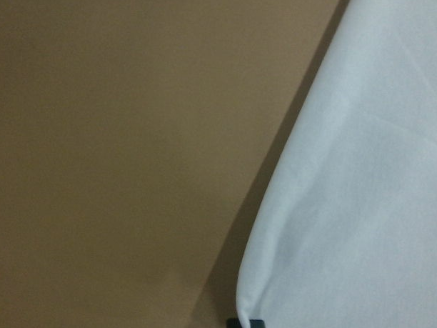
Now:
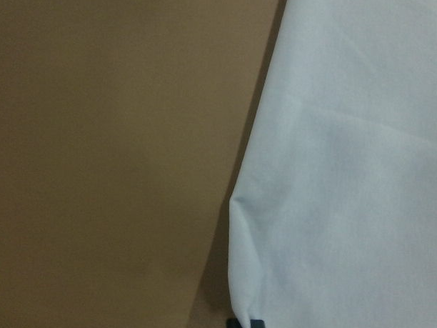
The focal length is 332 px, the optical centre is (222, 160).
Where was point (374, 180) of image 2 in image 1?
[409, 194]
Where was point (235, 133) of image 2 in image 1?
[276, 122]
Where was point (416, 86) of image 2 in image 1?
out of view
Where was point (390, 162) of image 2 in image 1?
[428, 179]
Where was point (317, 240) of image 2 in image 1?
[342, 245]
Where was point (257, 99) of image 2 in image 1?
[304, 91]
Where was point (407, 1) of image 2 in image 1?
out of view
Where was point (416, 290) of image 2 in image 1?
[433, 314]
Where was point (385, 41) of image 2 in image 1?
out of view
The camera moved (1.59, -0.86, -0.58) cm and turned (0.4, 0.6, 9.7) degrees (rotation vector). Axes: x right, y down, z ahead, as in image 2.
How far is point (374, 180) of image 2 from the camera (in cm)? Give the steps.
In image 1: (409, 194)
Lens distortion: small
With the camera's turn undone = (409, 194) rotated by (-0.4, -0.6, -9.7) degrees = (408, 165)
Shift in x = 408 - 374 = 34 px
Pixels from centre = 408 - 222 = 186 px
Depth = (focal length · move right - pixels from centre · move ahead) / shift = (332 · 1.59 - 186 · (-0.58)) / 34 = (527.88 - (-107.88)) / 34 = 635.76 / 34 = 18.7 cm
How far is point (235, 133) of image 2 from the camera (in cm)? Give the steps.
In image 1: (276, 122)
Lens distortion: small
With the camera's turn undone = (276, 122) rotated by (-0.4, -0.6, -9.7) degrees = (265, 116)
Shift in x = 265 - 235 = 30 px
Pixels from centre = 265 - 222 = 43 px
Depth = (focal length · move right - pixels from centre · move ahead) / shift = (332 · 1.59 - 43 · (-0.58)) / 30 = (527.88 - (-24.94)) / 30 = 552.82 / 30 = 18.4 cm
